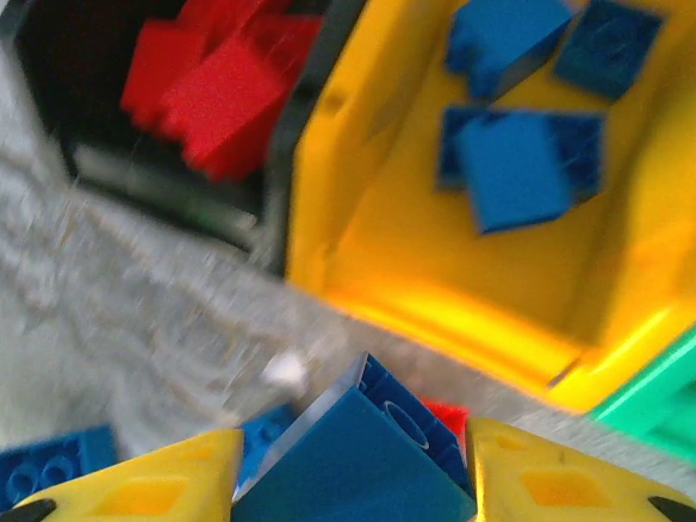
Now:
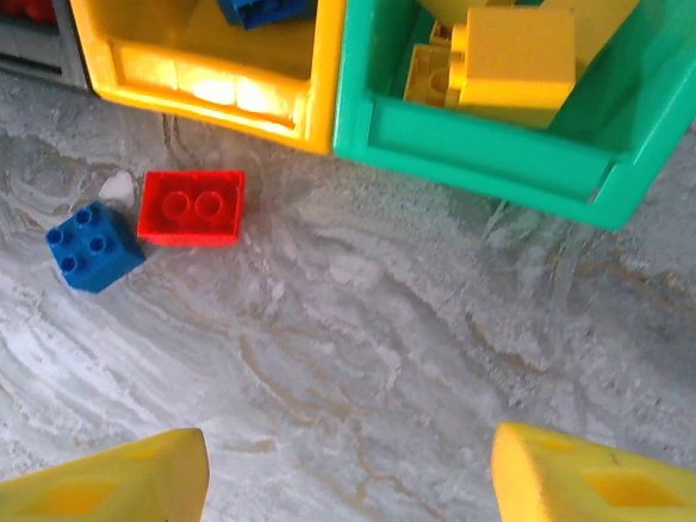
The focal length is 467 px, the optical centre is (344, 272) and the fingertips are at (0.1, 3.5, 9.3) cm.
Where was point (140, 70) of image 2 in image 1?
[350, 280]
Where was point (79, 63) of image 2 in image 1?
[274, 248]
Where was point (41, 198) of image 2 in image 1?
[193, 365]
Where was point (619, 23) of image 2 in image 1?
out of view
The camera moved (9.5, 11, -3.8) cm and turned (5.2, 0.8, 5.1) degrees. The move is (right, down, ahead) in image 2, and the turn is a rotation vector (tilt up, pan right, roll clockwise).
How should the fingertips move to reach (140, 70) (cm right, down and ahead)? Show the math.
In image 1: (350, 280)
Lens distortion: small
Corrected for the turn = (350, 280) rotated by (-5.2, -0.8, -5.1) degrees = (346, 322)
Disparity in y = 322 - 70 = 252 px
Pixels from centre = 322 - 272 = 50 px
Depth = (focal length × move down - pixels from centre × move ahead) / disparity = (467 × 11 - 50 × (-3.8)) / 252 = (5137 - (-190)) / 252 = 5327 / 252 = 21.1 cm
Right of the camera ≈ -9.4 cm
Down from the camera ≈ -9.3 cm
Offset = (right, down, depth) - fingertips = (-9.4, -9.3, 21.1) - (0.1, 3.5, 9.3) = (-9.5, -12.8, 11.8) cm
Between the fingers? no
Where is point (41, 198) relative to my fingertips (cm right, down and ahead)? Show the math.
In image 1: (193, 365)
Lens distortion: small
Corrected for the turn = (193, 365) rotated by (-5.2, -0.8, -5.1) degrees = (193, 424)
Disparity in y = 424 - 198 = 226 px
Pixels from centre = 424 - 272 = 152 px
Depth = (focal length × move down - pixels from centre × move ahead) / disparity = (467 × 11 - 152 × (-3.8)) / 226 = (5137 - (-577.6)) / 226 = 5714.6 / 226 = 25.3 cm
Right of the camera ≈ -16.7 cm
Down from the camera ≈ -4.1 cm
Offset = (right, down, depth) - fingertips = (-16.7, -4.1, 25.3) - (0.1, 3.5, 9.3) = (-16.8, -7.6, 16.0) cm
Between the fingers? no
